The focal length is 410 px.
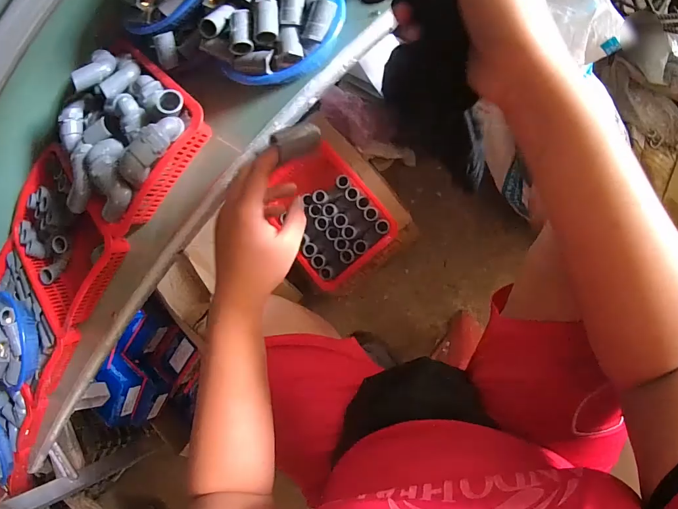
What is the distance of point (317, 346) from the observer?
0.529 metres

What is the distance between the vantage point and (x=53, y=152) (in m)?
0.550

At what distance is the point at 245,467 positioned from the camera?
35.9 centimetres

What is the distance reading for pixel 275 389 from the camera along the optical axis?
49.0 cm

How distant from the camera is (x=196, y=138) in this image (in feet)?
1.562

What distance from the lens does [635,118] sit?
81.5cm

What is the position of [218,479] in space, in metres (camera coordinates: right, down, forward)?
(-0.122, 0.223, 0.348)

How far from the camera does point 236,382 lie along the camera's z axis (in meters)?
0.376

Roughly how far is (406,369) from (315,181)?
49.9 cm

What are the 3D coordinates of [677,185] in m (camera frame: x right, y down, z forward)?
(0.893, -0.201, 0.780)

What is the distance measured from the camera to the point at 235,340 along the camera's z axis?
379 millimetres

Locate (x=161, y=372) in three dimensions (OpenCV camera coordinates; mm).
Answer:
(-463, 299, 945)

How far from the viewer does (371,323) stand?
1.108 metres
